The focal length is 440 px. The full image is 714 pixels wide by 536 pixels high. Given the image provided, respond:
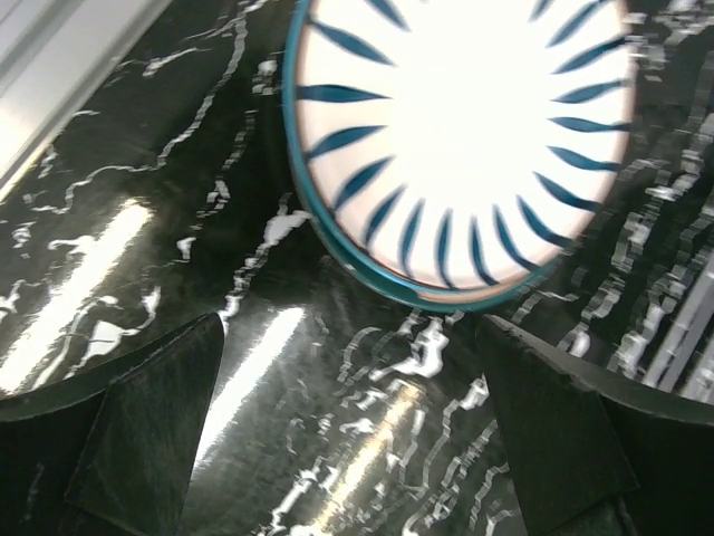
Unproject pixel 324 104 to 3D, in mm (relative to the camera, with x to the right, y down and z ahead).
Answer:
(-16, -80, 206)

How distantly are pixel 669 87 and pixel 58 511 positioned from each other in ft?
1.387

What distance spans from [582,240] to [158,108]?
0.290 metres

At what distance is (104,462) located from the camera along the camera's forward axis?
8.0cm

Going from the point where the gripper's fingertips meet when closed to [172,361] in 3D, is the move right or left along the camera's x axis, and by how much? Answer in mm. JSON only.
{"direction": "left", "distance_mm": 45}

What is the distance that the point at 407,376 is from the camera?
0.284 meters

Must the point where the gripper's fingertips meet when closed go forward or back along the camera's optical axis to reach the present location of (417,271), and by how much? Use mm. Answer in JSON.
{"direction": "forward", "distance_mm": 94}

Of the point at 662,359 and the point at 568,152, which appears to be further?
the point at 662,359

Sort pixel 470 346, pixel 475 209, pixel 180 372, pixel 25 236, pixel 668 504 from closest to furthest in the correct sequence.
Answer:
pixel 668 504 → pixel 180 372 → pixel 25 236 → pixel 475 209 → pixel 470 346

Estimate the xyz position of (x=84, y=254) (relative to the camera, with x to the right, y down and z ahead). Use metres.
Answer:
(-0.137, -0.009, 0.214)

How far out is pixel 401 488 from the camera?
294 millimetres

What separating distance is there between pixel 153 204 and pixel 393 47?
0.144 m

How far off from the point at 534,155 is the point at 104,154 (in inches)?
9.26

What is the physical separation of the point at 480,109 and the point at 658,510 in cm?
21.7

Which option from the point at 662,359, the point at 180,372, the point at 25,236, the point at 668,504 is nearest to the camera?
the point at 668,504

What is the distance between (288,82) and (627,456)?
18.6 centimetres

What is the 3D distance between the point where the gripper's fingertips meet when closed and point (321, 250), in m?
0.111

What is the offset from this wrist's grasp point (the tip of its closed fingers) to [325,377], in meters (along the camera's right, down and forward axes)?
(-0.019, 0.045, 0.116)

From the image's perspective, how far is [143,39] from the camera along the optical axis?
0.691 ft

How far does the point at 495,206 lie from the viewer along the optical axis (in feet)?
0.842

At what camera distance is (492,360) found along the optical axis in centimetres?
14.0

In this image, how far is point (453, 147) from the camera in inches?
9.46

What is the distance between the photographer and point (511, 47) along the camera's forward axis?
9.37 inches

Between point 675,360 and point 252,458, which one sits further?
point 675,360

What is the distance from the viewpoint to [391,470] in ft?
0.951

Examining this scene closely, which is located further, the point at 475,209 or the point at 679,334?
the point at 679,334

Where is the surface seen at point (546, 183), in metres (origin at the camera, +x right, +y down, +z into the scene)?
(0.114, -0.054, 0.263)
